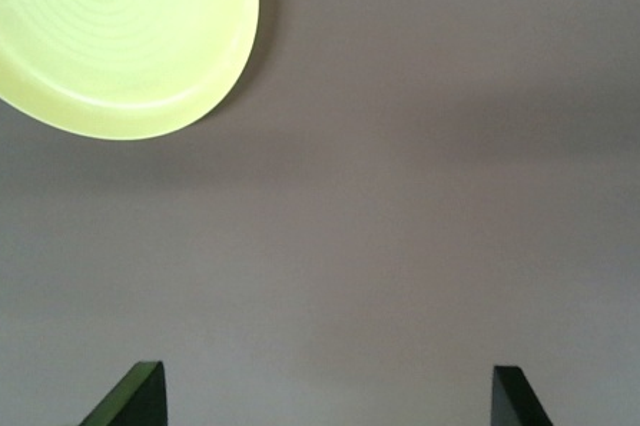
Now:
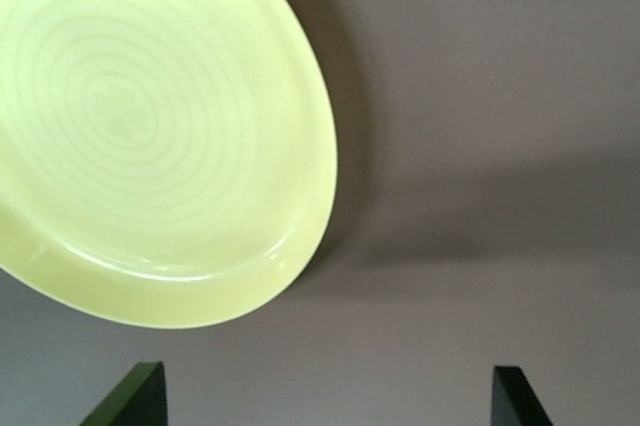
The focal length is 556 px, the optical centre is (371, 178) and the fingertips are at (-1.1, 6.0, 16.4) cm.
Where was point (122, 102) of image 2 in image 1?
out of view
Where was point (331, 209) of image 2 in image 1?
[248, 57]
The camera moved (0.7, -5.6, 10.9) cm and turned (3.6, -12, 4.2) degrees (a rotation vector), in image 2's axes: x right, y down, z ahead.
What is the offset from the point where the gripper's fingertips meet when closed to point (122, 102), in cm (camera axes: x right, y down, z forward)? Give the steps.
Same point in image 1: out of view, so can't triangulate
Estimated depth ≈ 20.0 cm
Right of the camera = (x - centre x) * depth / focal length = (122 - 371) * 20.0 / 556 = -9.0 cm
Down from the camera = (y - centre y) * depth / focal length = (102 - 178) * 20.0 / 556 = -2.7 cm
From the fingertips = (right, down, depth) - fingertips = (-9.0, -2.7, 20.0) - (-1.1, 6.0, 16.4) = (-7.9, -8.7, 3.6) cm
If I closed now, would that point be between the fingertips? no
